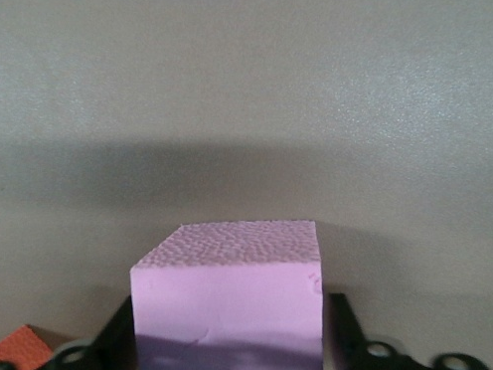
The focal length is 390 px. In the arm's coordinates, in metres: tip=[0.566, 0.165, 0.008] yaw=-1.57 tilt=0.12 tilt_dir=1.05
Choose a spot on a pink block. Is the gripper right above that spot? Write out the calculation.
Pink block: pixel (228, 292)
Spot straight below the gripper: (237, 305)
Error right in the picture ≈ 0.004 m
Error up in the picture ≈ 0.024 m
Picture right, in the arm's axes = (cos(yaw), sin(yaw)) = (cos(-1.57), sin(-1.57)) = (0.001, -1.000)
Picture up, in the arm's axes = (-sin(yaw), cos(yaw)) = (1.000, 0.001)
Move = error right · picture right + error up · picture up = 0.004 · (0.001, -1.000) + 0.024 · (1.000, 0.001) = (0.024, -0.004) m
Goal = tip + move = (0.566, 0.165) + (0.024, -0.004) = (0.590, 0.161) m
Distance to move = √(0.024² + (-0.004)²) = 0.024 m
Lined up (within 0.02 m)? 0.024 ≥ 0.02, so no
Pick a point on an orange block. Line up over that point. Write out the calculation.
Orange block: pixel (23, 348)
Spot straight below the gripper: (237, 305)
Error right in the picture ≈ -0.103 m
Error up in the picture ≈ -0.026 m
Picture right, in the arm's axes = (cos(yaw), sin(yaw)) = (cos(-1.57), sin(-1.57)) = (0.001, -1.000)
Picture up, in the arm's axes = (-sin(yaw), cos(yaw)) = (1.000, 0.001)
Move = error right · picture right + error up · picture up = -0.103 · (0.001, -1.000) + (-0.026) · (1.000, 0.001) = (-0.026, 0.103) m
Goal = tip + move = (0.566, 0.165) + (-0.026, 0.103) = (0.540, 0.268) m
Distance to move = √((-0.026)² + 0.103²) = 0.106 m
Already lined up (within 0.02 m)? 0.106 ≥ 0.02, so no
